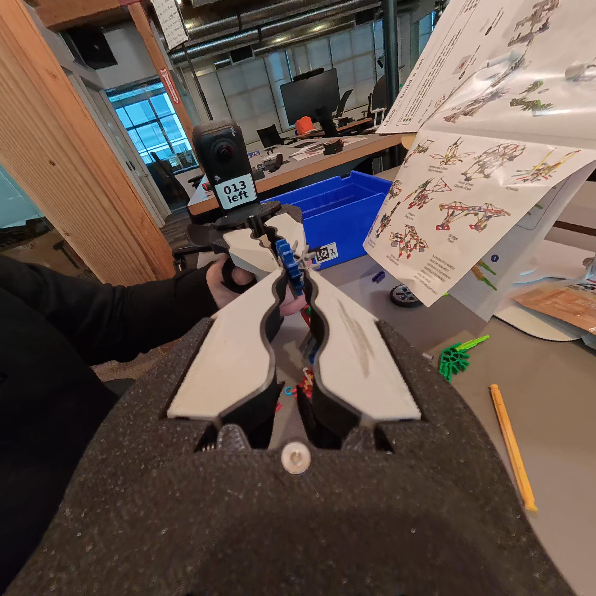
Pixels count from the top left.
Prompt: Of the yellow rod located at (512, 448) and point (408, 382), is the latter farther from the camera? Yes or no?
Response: No.

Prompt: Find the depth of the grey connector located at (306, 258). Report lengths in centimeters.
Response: 16.0 cm.

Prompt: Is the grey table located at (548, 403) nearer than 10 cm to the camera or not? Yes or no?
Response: No.

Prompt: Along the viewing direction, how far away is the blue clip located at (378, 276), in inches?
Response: 15.1 in.

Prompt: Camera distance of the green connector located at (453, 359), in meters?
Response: 0.239 m.

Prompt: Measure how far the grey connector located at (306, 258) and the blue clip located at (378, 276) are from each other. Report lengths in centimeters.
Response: 25.3 cm.

